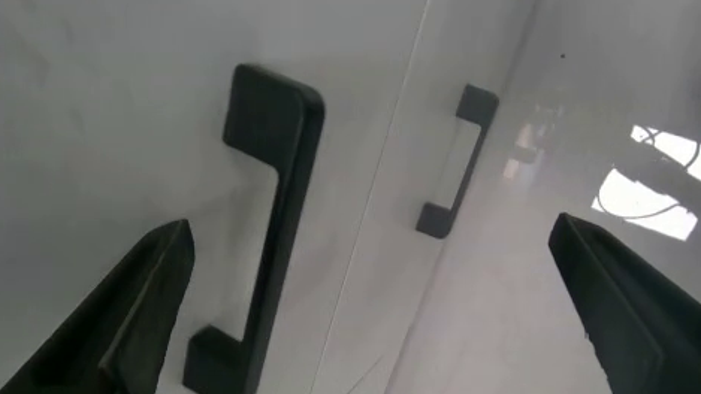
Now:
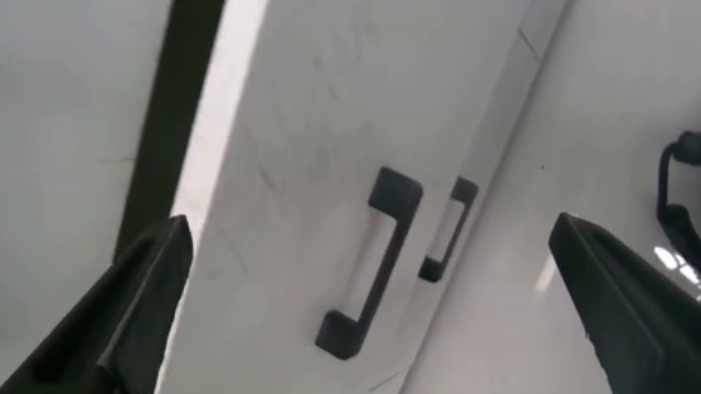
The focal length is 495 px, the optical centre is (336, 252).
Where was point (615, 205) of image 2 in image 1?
[681, 103]
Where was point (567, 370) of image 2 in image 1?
hidden
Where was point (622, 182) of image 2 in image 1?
[694, 71]
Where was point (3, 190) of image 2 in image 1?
out of view
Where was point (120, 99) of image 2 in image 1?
out of view
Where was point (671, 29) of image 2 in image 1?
out of view
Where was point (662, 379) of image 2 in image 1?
on the gripper
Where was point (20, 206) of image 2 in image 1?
out of view
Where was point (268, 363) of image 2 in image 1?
out of view
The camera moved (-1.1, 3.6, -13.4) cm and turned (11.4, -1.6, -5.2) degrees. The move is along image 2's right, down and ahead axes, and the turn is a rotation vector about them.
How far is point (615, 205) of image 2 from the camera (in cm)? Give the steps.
In image 1: (681, 103)
Lens distortion: small
Corrected for the turn = (681, 103) rotated by (-11.4, 1.6, 5.2) degrees = (698, 235)
Shift in x = 698 - 615 = 83 px
Pixels from centre = 698 - 336 = 362 px
Depth = (focal length · move right - pixels from centre · move ahead) / shift = (495 · (-1.1) - 362 · (-13.4)) / 83 = (-544.5 - (-4850.8)) / 83 = 4306.3 / 83 = 51.9 cm
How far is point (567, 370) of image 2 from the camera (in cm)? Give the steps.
In image 1: hidden, so can't triangulate
Depth by eye ≈ 54.0 cm
